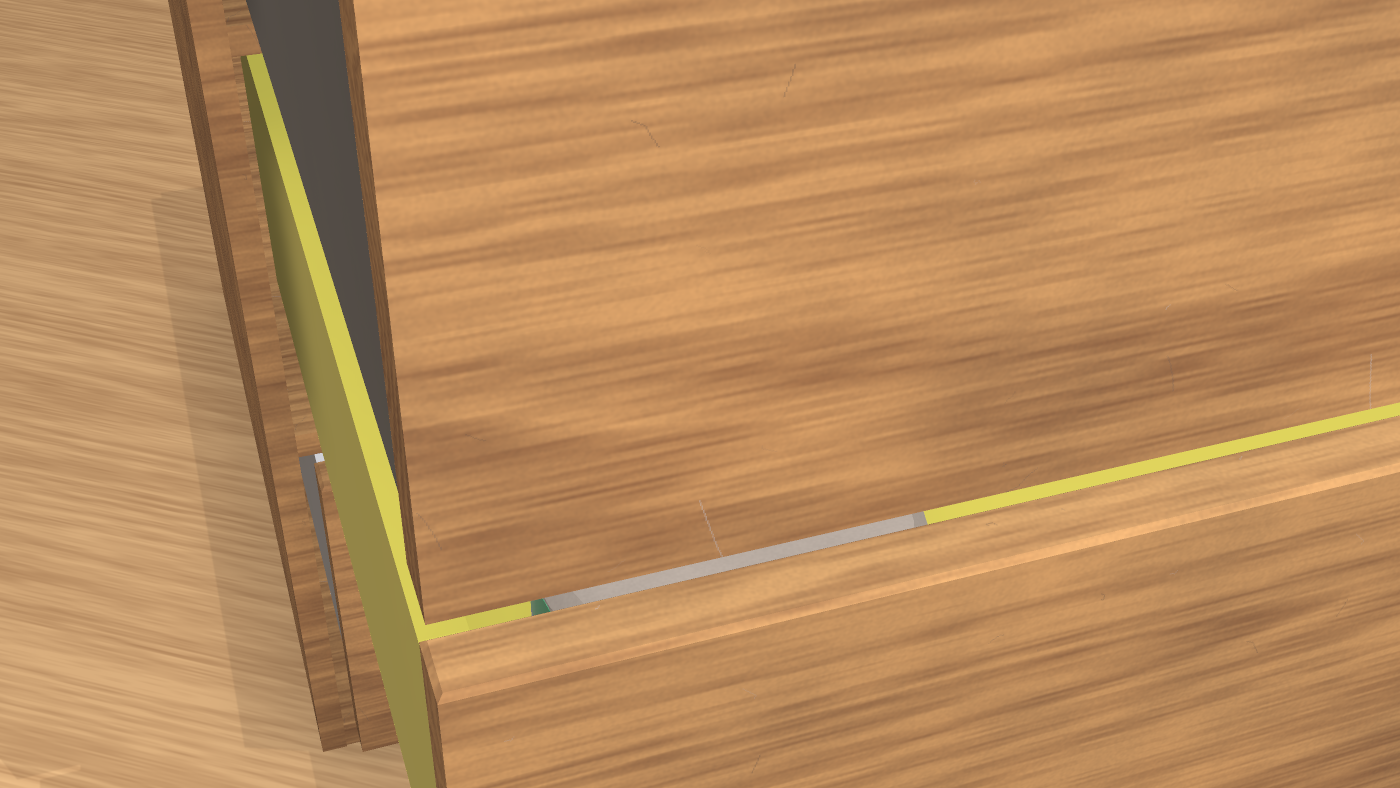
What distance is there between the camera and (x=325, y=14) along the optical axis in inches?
8.22

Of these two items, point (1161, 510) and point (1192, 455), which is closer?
point (1161, 510)

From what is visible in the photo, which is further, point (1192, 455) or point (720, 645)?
point (1192, 455)

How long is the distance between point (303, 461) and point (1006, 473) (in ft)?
1.17

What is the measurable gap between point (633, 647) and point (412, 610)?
0.05 metres

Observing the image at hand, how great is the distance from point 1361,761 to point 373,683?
10.54 inches

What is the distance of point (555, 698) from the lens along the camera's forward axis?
22.8 cm

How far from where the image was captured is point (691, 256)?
0.19 metres

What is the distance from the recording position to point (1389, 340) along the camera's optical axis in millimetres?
247

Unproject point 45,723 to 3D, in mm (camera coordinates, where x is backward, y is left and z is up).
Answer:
(-503, 198, -100)

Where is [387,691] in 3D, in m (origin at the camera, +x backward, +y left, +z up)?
(-0.351, 0.066, -0.063)

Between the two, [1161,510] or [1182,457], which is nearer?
[1161,510]

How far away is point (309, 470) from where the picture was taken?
0.51m

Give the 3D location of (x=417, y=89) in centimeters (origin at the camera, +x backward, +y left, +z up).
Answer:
(-17.0, 2.9, 3.1)

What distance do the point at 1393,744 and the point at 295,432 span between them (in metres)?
0.27

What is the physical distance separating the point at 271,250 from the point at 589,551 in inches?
11.92

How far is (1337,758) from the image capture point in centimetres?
31.1

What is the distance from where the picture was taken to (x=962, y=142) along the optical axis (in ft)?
0.65

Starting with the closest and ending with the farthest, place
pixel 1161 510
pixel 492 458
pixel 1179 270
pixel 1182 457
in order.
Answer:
pixel 492 458
pixel 1179 270
pixel 1161 510
pixel 1182 457

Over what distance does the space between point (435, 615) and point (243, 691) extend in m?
0.32

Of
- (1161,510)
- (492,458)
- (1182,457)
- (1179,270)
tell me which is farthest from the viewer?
(1182,457)

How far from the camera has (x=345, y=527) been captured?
1.261ft

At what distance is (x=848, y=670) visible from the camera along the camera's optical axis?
0.806 feet
